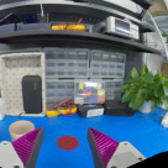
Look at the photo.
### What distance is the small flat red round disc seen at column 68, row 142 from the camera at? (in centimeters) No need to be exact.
I'd estimate 38 cm.

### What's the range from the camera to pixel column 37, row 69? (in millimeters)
Estimated at 560 mm.

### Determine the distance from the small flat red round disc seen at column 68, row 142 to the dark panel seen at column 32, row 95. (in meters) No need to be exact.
approx 0.30 m

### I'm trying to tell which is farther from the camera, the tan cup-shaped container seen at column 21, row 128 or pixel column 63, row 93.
Pixel column 63, row 93 sits farther back.

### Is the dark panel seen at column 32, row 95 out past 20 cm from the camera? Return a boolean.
True

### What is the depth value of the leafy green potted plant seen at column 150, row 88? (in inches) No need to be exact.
It's 22 in away.

